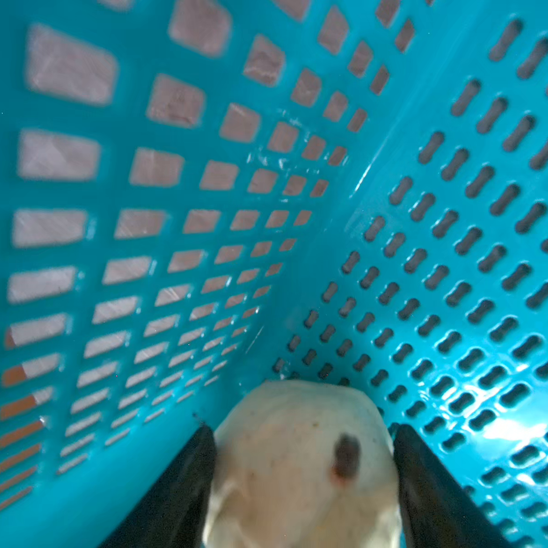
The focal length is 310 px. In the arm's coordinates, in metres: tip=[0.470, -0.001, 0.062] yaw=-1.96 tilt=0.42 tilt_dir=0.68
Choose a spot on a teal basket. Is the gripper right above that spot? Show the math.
Teal basket: pixel (427, 202)
Spot straight below the gripper: (307, 442)
Offset right in the picture: about 0.028 m
Offset up in the picture: about 0.067 m
Picture right, in the arm's axes = (cos(yaw), sin(yaw)) = (cos(-1.96), sin(-1.96)) = (-0.379, -0.925)
Picture up, in the arm's axes = (-sin(yaw), cos(yaw)) = (0.925, -0.379)
Move = offset right * picture right + offset up * picture up = 0.028 * (-0.379, -0.925) + 0.067 * (0.925, -0.379) = (0.051, -0.051) m
New position = tip + move = (0.470, -0.001) + (0.051, -0.051) = (0.521, -0.052) m
Length of the move = sqrt(0.051^2 + (-0.051)^2) = 0.072 m
Lined up (within 0.02 m)? 0.072 >= 0.02, so no
